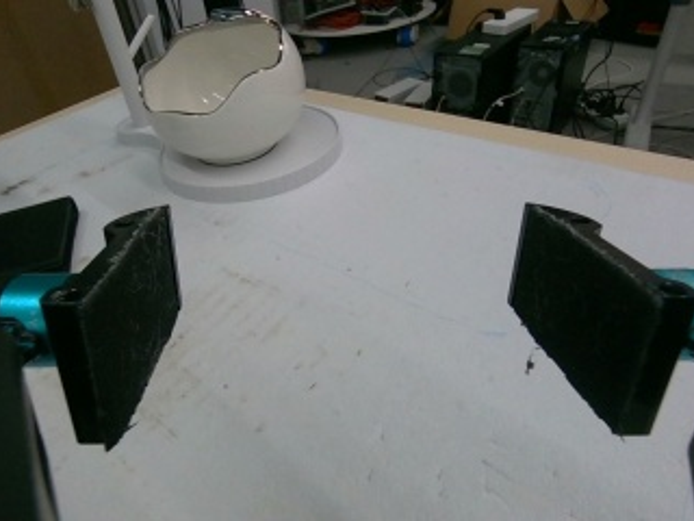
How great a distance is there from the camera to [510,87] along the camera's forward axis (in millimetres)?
1648

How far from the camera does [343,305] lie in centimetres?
27.5

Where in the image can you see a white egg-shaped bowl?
(222, 92)

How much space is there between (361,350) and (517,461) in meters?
0.09

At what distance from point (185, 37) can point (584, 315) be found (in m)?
0.42

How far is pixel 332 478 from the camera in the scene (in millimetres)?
198

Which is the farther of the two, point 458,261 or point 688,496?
point 458,261

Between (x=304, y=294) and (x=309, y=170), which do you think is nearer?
(x=304, y=294)

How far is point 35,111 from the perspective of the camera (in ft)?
5.53

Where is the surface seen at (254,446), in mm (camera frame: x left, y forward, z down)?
(42, 210, 84)

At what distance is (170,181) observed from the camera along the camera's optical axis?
39.2 cm

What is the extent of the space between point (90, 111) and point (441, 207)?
48.0 cm

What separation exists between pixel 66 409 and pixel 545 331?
0.23 meters

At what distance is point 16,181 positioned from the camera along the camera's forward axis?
0.44 meters

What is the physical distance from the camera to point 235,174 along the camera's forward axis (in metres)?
0.38

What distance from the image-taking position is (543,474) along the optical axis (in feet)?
0.64

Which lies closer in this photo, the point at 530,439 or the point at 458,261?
the point at 530,439

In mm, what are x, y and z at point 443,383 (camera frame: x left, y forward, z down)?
(-46, 231, 59)
